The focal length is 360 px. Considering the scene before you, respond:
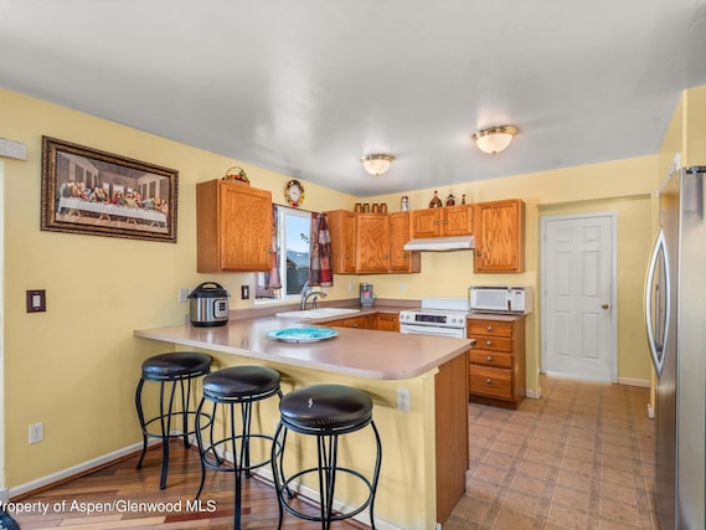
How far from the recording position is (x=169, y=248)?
2849 mm

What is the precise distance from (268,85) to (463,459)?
2.47 m

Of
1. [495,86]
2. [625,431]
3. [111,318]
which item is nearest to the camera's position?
[495,86]

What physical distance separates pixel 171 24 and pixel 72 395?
2.28 meters

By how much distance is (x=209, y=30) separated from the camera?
1573 mm

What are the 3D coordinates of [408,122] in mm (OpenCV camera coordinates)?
(392, -1010, 2583)

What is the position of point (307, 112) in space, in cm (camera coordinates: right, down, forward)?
(-31, -102, 240)

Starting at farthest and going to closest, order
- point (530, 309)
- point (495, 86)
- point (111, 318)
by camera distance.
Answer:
1. point (530, 309)
2. point (111, 318)
3. point (495, 86)

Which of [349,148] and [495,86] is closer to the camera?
[495,86]

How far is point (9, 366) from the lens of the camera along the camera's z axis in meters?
2.03

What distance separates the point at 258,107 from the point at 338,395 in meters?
1.82

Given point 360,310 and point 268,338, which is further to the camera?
point 360,310

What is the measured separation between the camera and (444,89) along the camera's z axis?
2.13 m

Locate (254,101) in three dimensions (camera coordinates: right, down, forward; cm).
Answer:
(-61, -102, 223)

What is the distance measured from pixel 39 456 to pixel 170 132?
231cm

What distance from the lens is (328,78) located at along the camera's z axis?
78.1 inches

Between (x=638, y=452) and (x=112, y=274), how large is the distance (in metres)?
3.97

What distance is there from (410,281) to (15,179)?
395cm

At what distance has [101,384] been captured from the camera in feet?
7.98

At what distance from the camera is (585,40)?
1.69 m

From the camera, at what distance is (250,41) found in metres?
1.66

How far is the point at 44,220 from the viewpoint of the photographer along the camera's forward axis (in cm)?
216

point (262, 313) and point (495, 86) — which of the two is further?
point (262, 313)
